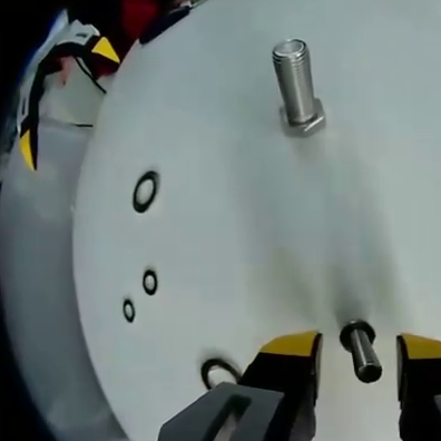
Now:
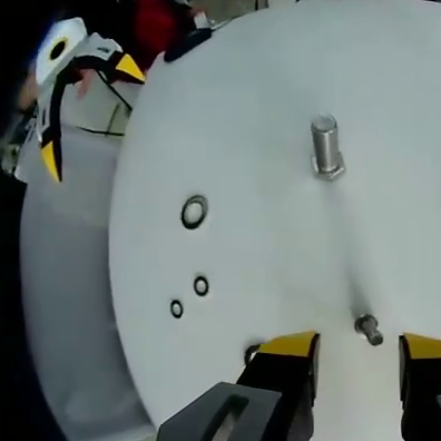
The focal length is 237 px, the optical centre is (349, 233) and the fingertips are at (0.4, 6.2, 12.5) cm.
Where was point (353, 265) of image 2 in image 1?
[337, 248]
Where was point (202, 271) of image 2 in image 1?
[152, 263]
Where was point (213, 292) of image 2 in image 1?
[161, 289]
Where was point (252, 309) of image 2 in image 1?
[207, 310]
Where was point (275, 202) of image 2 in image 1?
[236, 169]
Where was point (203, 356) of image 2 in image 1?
[160, 369]
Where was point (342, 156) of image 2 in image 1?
[321, 104]
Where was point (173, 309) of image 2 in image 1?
[125, 310]
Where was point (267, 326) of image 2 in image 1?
[229, 334]
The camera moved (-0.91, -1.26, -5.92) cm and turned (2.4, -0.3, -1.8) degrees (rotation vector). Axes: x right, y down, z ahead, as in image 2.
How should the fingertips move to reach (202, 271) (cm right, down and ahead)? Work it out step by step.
Same point in image 1: (152, 263)
Lens distortion: too large to triangulate
Estimated depth ≈ 19.0 cm
Right of the camera ≈ -13.9 cm
Down from the camera ≈ 3.6 cm
Offset = (right, down, depth) − fingertips = (-13.9, 3.6, 19.0) − (0.4, 6.2, 12.5) = (-14.3, -2.6, 6.5) cm
If I closed now, would that point be between the fingertips? no
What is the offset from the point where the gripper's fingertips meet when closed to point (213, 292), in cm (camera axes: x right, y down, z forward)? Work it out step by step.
Same point in image 1: (161, 289)
Lens distortion: too large to triangulate
Estimated depth ≈ 18.6 cm
Right of the camera ≈ -12.5 cm
Down from the camera ≈ 5.4 cm
Offset = (right, down, depth) − fingertips = (-12.5, 5.4, 18.6) − (0.4, 6.2, 12.5) = (-12.9, -0.8, 6.1) cm
If I closed now, would that point be between the fingertips? no
